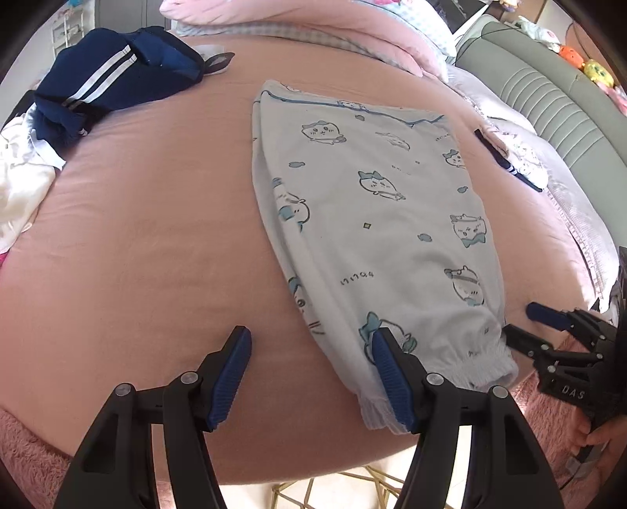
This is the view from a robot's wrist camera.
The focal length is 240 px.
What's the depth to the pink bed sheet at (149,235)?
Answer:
0.129 metres
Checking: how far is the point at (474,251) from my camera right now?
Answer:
0.168 metres
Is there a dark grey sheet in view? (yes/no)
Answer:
No
